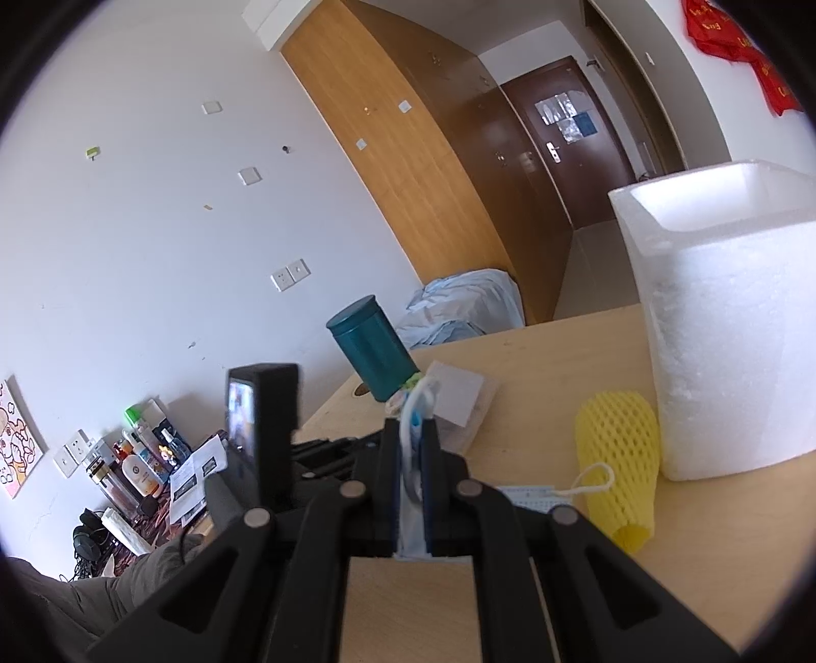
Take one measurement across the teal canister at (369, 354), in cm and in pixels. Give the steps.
Real size ≈ 8.2 cm
Opposite edges: (352, 366), (398, 336)
Apparent size = sqrt((398 - 352)^2 + (366 - 336)^2) = 55 px
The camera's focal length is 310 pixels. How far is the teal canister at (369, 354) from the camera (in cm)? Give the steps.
Distance = focal length * real size / apparent size = 310 * 8.2 / 55 = 46.2 cm
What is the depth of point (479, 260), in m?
1.605
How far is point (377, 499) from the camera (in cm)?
7.5
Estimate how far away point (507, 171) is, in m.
1.845
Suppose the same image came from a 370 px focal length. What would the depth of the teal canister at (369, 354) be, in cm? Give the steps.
Distance = focal length * real size / apparent size = 370 * 8.2 / 55 = 55.2 cm
